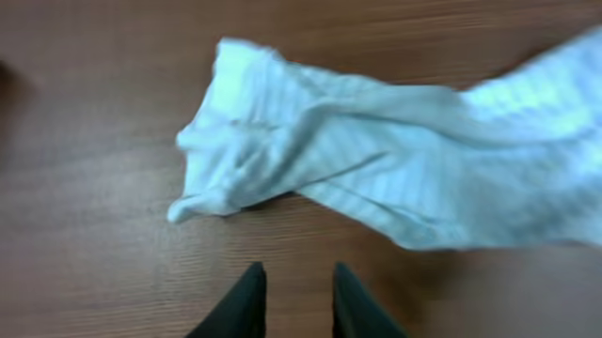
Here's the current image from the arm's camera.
How far off is the striped fabric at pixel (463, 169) from the hand's fingertips? Use mm.
Answer: About 136 millimeters.
